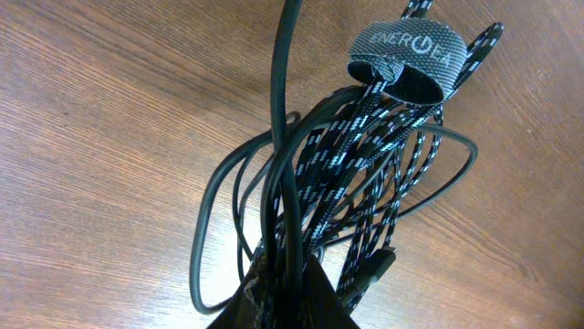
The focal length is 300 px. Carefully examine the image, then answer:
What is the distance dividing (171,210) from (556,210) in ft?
1.90

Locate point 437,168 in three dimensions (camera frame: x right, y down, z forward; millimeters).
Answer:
(172, 4, 351)

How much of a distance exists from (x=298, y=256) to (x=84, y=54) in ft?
0.69

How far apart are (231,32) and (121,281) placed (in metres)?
0.24

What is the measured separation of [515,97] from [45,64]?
18.15 inches

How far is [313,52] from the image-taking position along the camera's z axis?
0.826ft

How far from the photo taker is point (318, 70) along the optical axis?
10.20 inches

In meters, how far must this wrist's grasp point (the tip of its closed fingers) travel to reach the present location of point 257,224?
0.20

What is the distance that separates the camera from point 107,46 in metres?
0.20

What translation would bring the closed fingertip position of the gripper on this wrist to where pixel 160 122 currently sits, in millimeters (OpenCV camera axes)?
(-102, -67, 135)

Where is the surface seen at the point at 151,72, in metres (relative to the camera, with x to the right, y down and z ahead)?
(-0.103, -0.068, 0.217)

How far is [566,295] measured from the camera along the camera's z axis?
0.61 m

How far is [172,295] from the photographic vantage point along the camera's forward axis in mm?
291

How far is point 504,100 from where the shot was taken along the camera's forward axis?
35.0 centimetres

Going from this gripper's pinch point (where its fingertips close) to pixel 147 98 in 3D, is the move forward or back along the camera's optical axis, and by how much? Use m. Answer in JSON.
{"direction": "forward", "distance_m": 0.126}

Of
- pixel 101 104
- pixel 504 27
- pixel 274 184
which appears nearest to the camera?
pixel 274 184

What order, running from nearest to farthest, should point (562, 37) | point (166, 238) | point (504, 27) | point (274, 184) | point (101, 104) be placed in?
point (274, 184) → point (101, 104) → point (166, 238) → point (504, 27) → point (562, 37)

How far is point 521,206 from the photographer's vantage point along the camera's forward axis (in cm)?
44.0

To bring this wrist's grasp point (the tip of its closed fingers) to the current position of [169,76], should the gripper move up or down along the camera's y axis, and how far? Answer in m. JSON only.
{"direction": "up", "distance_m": 0.100}

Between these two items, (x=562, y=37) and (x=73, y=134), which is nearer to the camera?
(x=73, y=134)

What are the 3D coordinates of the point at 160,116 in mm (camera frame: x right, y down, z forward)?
(-103, -38, 229)

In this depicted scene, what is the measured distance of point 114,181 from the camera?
9.23 inches

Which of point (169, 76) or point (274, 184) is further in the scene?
point (169, 76)

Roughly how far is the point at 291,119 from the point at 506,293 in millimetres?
533

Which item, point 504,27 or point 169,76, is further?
point 504,27

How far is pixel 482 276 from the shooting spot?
47.3cm

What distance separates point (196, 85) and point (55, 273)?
0.20m
